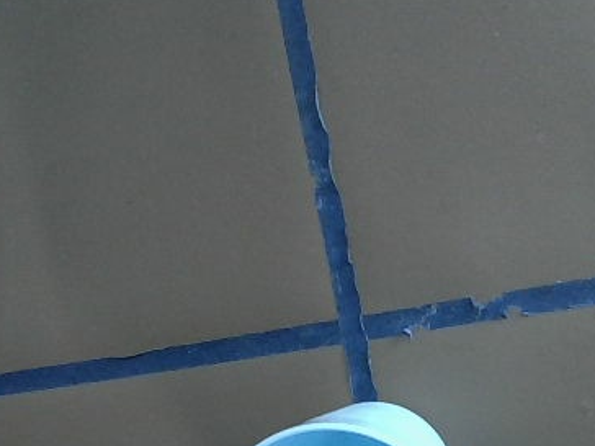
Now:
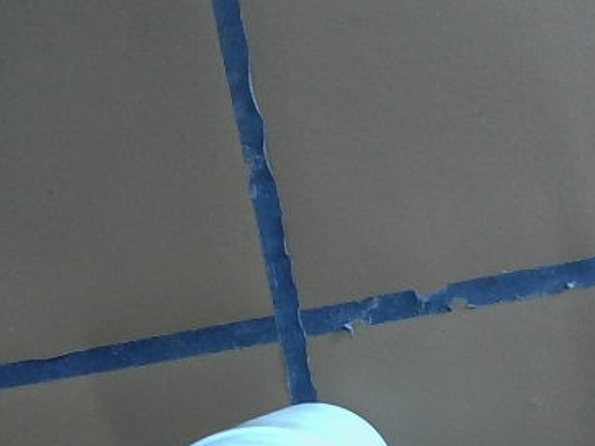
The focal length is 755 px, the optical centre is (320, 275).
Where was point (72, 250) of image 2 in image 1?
[150, 256]
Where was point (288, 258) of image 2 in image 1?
[351, 266]
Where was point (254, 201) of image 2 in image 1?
[319, 212]
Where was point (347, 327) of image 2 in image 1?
[407, 332]
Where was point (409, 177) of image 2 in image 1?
[467, 190]
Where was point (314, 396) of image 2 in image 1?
[375, 395]
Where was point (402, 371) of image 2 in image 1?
[459, 374]
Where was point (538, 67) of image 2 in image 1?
[594, 86]
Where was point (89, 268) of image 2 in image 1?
[165, 273]
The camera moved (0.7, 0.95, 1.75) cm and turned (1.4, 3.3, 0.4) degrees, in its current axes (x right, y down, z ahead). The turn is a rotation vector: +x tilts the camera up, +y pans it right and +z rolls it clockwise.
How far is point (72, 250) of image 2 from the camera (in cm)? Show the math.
In image 1: (150, 256)
Lens distortion: small
Corrected for the turn = (150, 256) rotated by (-1.4, -3.3, -0.4) degrees = (104, 276)
Shift in x = 104 - 72 = 32 px
Pixels from centre = 104 - 320 = -216 px
Depth = (focal length × move right - pixels from centre × move ahead) / shift = (755 × 0.7 - (-216) × 1.75) / 32 = (528.5 - (-378)) / 32 = 906.5 / 32 = 28.3 cm
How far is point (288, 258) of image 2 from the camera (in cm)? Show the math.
In image 1: (351, 266)
Lens distortion: small
Corrected for the turn = (351, 266) rotated by (-1.4, -3.3, -0.4) degrees = (307, 284)
Shift in y = 284 - 258 = 26 px
Pixels from centre = 284 - 275 = 9 px
Depth = (focal length × move down - pixels from centre × move ahead) / shift = (755 × 0.95 - 9 × 1.75) / 26 = (717.25 - 15.75) / 26 = 701.5 / 26 = 27.0 cm
